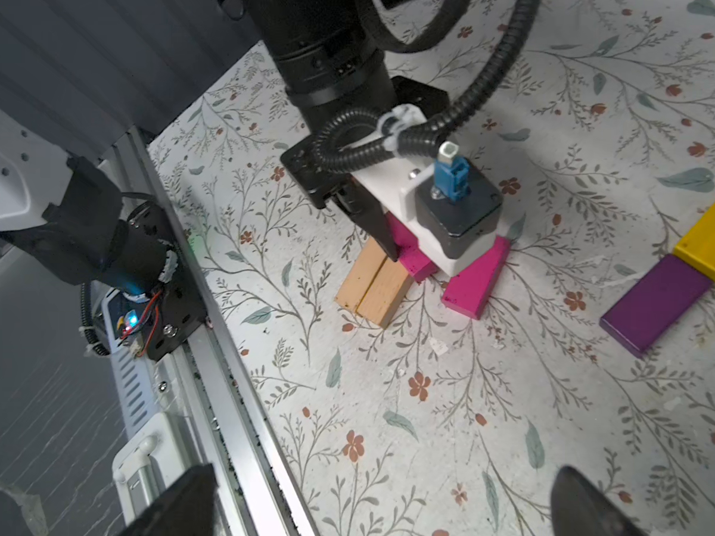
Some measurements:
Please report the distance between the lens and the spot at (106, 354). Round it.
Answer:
46 centimeters.
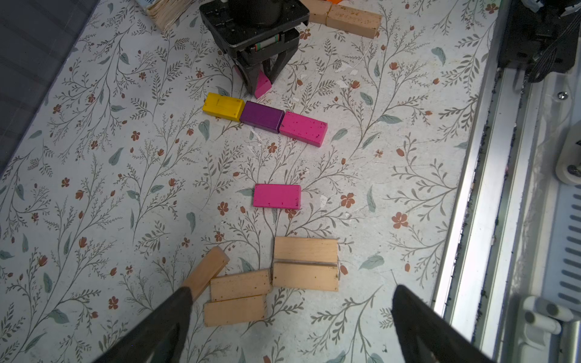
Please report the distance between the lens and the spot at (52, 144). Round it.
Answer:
36 centimeters.
